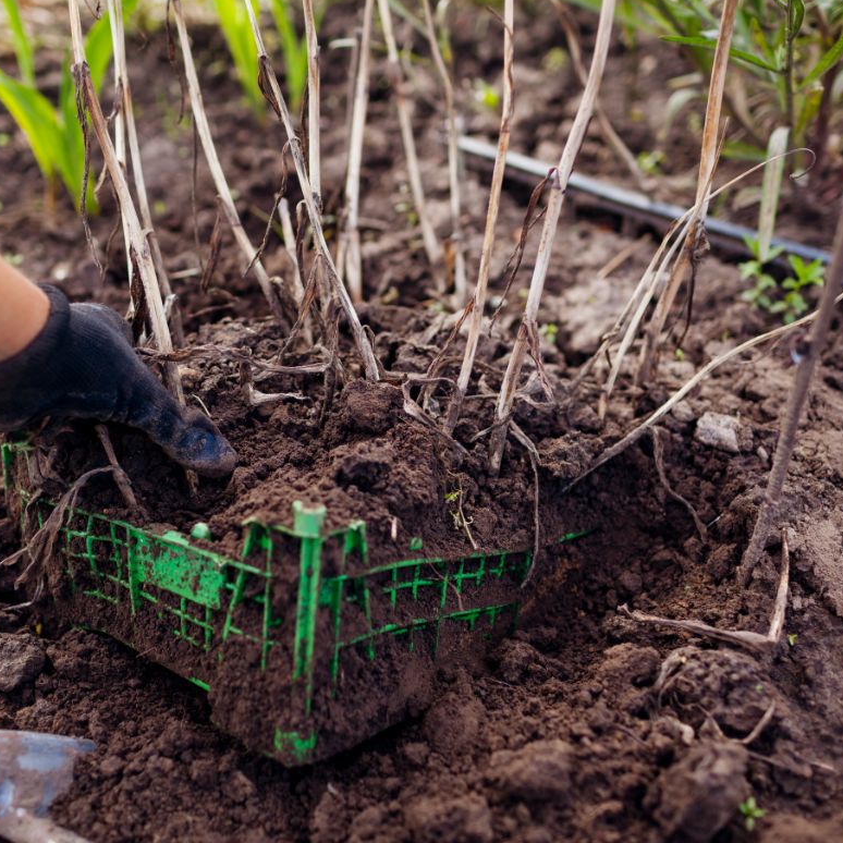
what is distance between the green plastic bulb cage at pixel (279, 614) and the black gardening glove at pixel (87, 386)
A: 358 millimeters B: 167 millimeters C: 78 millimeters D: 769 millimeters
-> B
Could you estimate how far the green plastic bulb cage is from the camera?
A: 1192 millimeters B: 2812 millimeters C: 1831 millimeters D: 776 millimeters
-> D
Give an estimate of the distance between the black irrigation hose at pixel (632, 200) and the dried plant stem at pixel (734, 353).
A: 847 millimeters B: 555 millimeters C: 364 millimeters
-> C
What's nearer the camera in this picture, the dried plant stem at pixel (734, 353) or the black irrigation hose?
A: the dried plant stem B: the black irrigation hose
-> A
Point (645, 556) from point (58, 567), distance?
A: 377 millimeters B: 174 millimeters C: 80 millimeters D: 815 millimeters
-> A
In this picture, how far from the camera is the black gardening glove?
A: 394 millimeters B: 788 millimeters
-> B
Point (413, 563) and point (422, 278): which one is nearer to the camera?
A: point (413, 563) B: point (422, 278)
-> A
